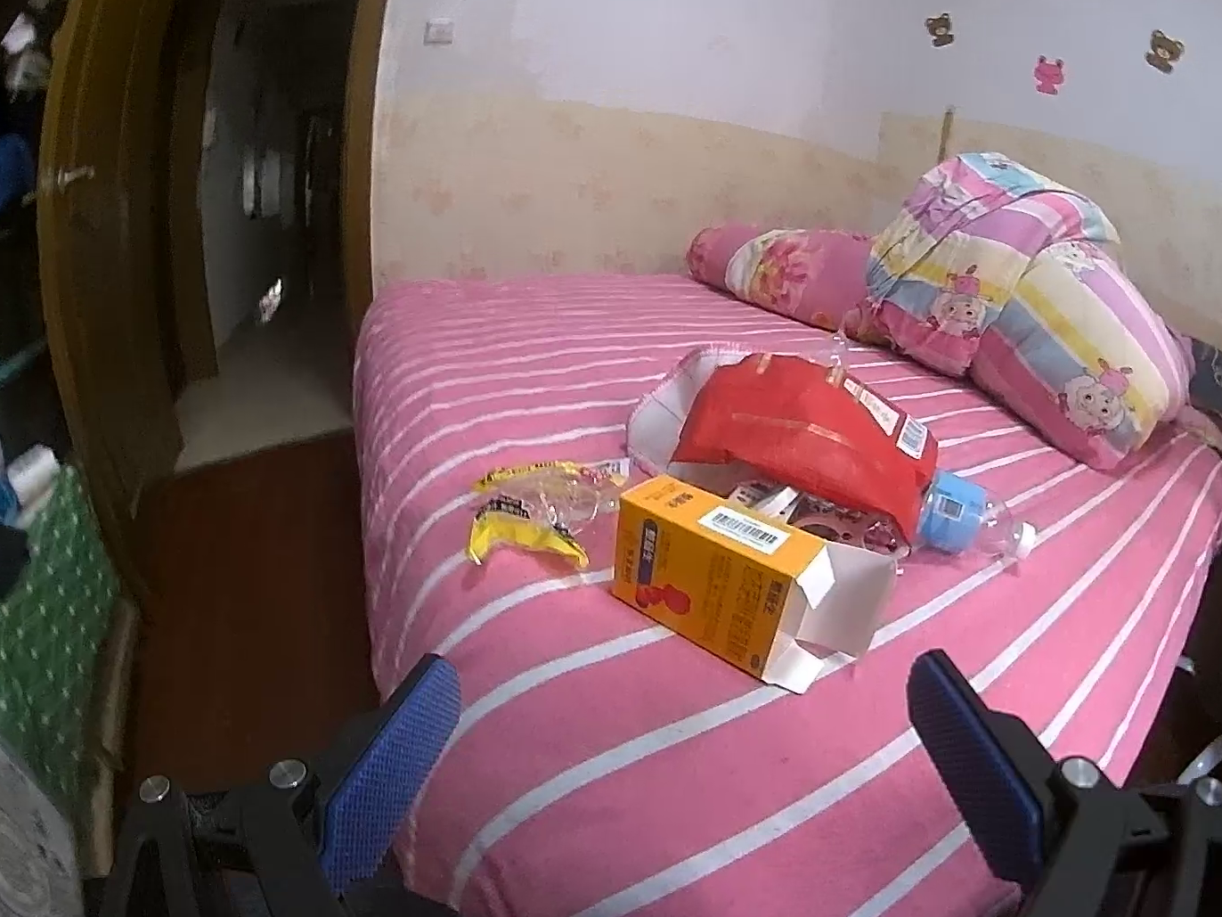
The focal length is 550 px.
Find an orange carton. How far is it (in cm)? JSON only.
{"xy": [773, 596], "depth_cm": 26.9}
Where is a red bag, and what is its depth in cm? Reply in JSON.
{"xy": [802, 422], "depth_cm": 37.1}
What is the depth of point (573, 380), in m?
0.66
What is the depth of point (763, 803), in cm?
23.2
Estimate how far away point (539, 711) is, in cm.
26.7
